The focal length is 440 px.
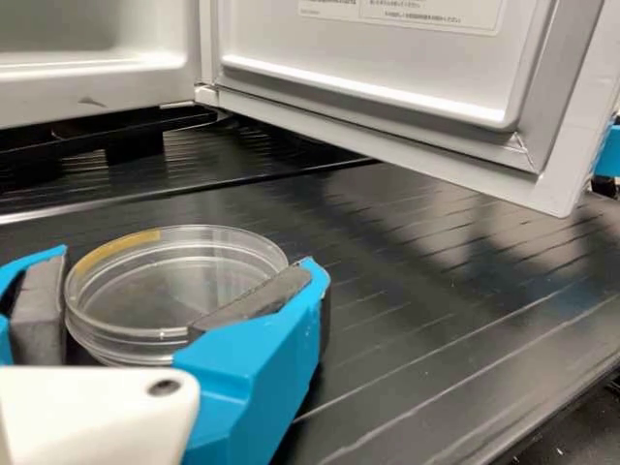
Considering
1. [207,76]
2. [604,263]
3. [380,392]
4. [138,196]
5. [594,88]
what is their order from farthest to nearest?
[207,76], [138,196], [604,263], [594,88], [380,392]

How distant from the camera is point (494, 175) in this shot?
9.47 inches

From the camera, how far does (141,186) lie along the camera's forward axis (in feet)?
1.048

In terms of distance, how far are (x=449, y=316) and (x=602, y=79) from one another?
12.4 cm

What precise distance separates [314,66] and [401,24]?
7.7 centimetres

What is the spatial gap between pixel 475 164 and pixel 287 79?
0.156 m

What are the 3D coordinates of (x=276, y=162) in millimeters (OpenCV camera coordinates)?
(-27, -58, 382)

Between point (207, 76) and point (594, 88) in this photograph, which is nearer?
point (594, 88)

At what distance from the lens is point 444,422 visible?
0.494ft

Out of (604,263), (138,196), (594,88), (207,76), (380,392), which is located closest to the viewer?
(380,392)

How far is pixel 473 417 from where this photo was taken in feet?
0.505

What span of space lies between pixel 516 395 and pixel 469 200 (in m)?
0.192

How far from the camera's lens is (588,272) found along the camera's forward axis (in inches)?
9.72

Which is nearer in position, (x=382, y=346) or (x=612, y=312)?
(x=382, y=346)

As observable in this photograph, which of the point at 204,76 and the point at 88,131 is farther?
the point at 204,76

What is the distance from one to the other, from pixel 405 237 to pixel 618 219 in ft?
0.562

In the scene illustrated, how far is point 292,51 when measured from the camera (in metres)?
0.326

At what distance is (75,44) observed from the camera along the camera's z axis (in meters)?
0.466

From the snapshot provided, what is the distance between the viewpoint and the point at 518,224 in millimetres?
299

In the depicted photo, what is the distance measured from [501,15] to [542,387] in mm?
172

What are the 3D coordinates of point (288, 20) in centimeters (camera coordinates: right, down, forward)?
(-1.4, -15.2, 31.9)

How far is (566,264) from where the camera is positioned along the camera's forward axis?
25.3 cm

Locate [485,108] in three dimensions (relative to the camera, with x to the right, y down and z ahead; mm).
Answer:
(95, -63, 232)
